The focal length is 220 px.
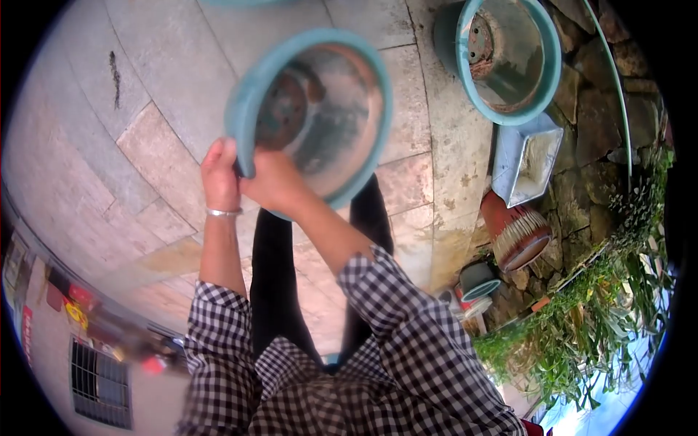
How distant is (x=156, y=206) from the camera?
748mm

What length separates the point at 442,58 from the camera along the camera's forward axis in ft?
1.579

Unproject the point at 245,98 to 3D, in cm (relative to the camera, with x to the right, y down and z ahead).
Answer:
(-12.8, -16.2, 25.4)

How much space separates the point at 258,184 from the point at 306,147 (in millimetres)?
379

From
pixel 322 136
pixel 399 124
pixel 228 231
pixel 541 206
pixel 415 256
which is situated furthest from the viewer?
pixel 415 256

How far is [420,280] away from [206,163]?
5.585ft

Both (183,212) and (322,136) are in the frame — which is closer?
(322,136)

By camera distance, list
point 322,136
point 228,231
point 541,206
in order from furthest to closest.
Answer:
1. point 541,206
2. point 322,136
3. point 228,231

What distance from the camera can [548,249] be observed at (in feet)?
2.452

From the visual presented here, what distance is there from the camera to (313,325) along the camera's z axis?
203.7 centimetres

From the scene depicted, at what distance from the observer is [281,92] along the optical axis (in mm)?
499

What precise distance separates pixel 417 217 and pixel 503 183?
451 mm

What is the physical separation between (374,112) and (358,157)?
0.121 metres

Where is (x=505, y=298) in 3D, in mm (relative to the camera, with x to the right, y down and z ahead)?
(1384, 678, 1413)

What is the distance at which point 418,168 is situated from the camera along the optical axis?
0.807 m

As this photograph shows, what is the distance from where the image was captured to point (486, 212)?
0.977 metres

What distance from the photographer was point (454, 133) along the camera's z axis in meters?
0.704

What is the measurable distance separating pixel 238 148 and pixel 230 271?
17.3cm

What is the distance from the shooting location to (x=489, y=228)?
3.000 ft

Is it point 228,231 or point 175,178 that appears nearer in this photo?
point 228,231

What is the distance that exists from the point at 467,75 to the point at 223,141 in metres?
0.468

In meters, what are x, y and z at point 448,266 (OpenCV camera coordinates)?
(0.823, 0.368, 1.530)

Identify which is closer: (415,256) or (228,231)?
(228,231)
